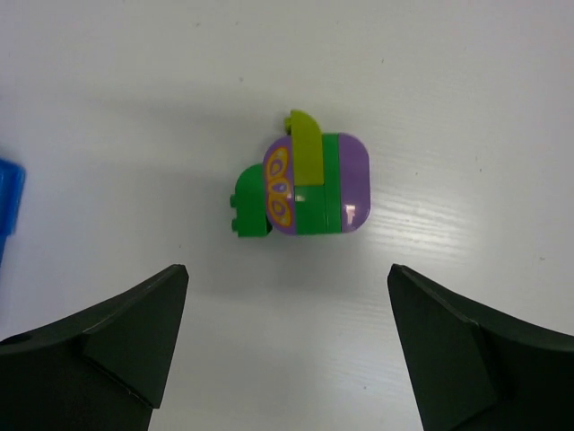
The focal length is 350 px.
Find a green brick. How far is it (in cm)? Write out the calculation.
Location: (309, 197)
Opposite edges: (310, 186), (310, 233)
Size in the image = 233 - 186 = 47 px
Physical size: about 3.0 cm
Depth = focal length * physical size / size in the image = 350 * 3.0 / 47 = 22.3 cm
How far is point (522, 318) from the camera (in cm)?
25.4
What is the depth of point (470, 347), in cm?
8.2
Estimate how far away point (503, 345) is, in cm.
6.9
